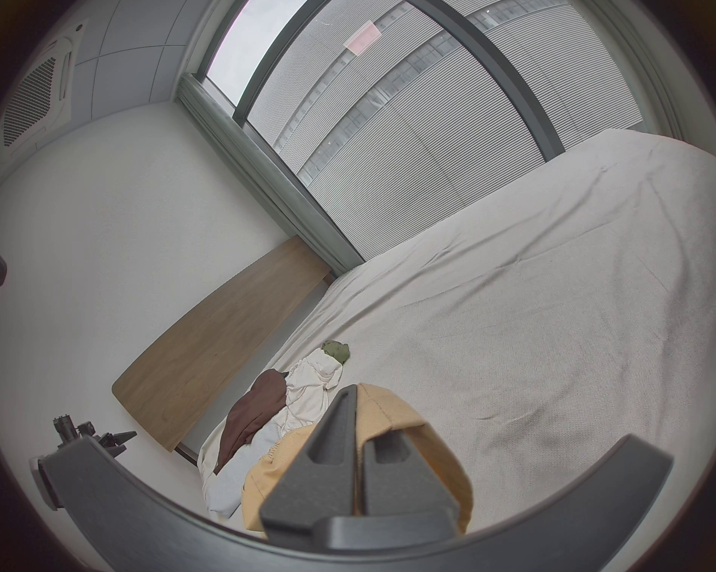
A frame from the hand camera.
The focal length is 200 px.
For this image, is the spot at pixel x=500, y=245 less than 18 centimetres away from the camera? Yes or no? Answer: no
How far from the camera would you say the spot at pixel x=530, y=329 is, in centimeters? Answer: Around 22.4 centimetres.
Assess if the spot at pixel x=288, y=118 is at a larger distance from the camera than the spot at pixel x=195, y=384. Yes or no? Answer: yes
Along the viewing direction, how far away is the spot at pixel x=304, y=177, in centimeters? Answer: Approximately 132.5 centimetres.
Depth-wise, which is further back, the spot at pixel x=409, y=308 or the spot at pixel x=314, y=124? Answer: The spot at pixel x=314, y=124 is the farther one.
